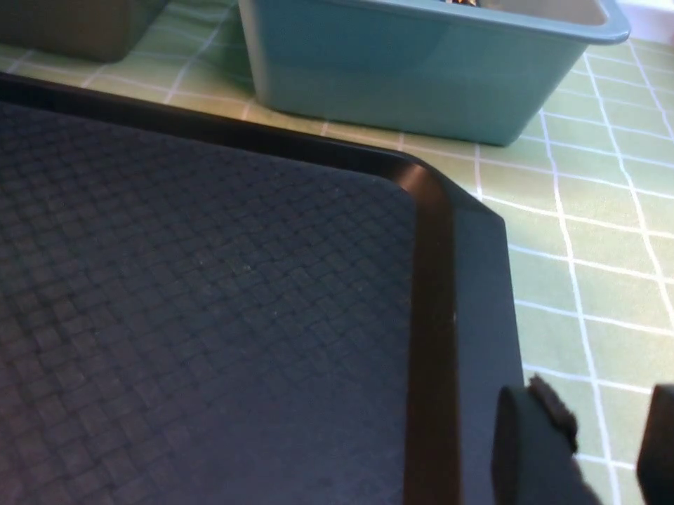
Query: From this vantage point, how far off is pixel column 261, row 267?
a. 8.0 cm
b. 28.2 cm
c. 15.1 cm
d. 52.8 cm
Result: b
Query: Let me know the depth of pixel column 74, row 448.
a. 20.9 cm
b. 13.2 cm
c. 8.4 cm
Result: a
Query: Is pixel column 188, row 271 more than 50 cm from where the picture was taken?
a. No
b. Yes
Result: a
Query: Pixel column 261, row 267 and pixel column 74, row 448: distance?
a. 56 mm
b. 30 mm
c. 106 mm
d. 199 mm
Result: c
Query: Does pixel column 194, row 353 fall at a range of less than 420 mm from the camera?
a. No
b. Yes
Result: b
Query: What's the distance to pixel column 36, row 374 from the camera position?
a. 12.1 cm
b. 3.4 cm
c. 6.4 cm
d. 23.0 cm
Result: d
